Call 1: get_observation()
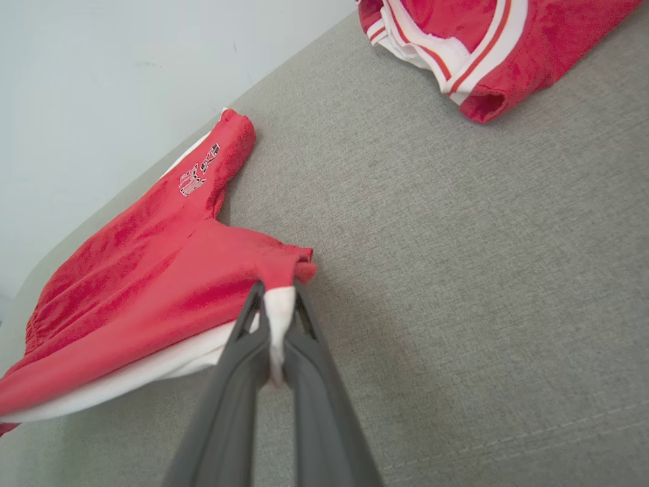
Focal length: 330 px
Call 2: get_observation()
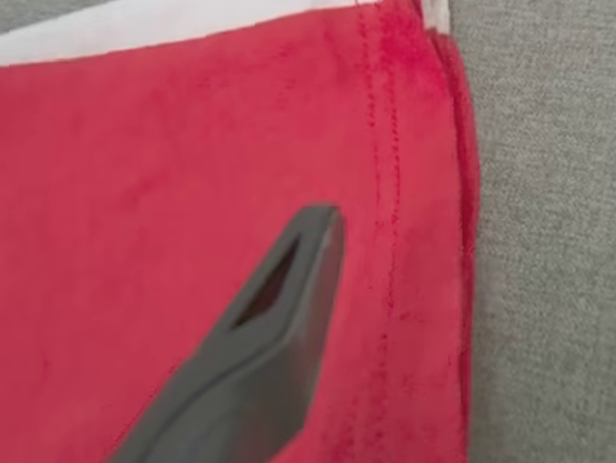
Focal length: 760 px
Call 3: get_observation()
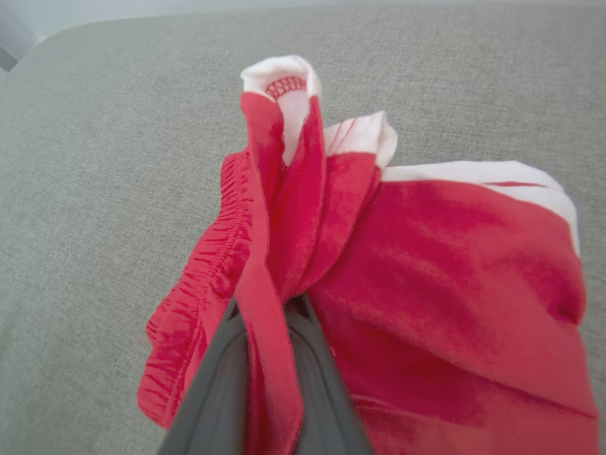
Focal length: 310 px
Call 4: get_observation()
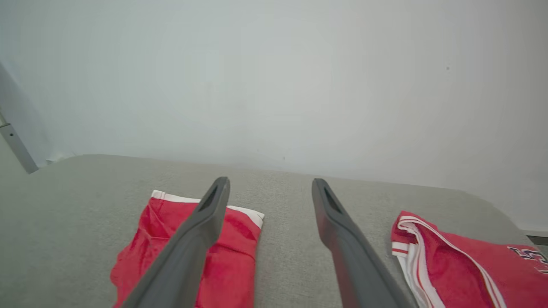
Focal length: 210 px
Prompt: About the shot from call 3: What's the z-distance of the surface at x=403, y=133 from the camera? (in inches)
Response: 7.0

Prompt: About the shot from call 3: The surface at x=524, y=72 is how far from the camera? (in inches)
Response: 7.4

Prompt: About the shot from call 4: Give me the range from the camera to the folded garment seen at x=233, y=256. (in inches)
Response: 8.7

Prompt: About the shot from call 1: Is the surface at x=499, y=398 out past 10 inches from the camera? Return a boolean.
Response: false

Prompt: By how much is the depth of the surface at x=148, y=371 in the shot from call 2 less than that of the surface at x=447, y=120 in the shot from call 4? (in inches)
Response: 15.2

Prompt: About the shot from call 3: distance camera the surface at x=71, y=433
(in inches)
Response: 6.1

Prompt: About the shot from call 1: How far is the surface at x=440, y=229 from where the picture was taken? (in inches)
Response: 7.5

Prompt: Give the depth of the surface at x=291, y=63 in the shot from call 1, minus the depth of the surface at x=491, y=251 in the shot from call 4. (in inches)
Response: 6.9

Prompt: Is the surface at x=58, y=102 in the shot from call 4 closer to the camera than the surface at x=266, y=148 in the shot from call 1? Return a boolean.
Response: false

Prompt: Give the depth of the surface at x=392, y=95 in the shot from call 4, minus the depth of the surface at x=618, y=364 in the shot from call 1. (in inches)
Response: 16.3

